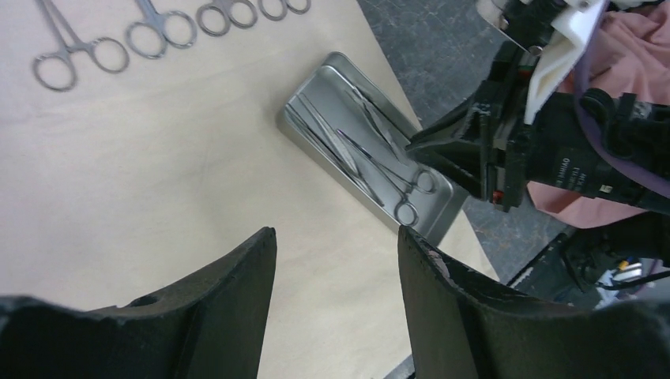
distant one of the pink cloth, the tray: The pink cloth
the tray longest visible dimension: 20.3 centimetres
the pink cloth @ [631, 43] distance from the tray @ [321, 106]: 43.8 centimetres
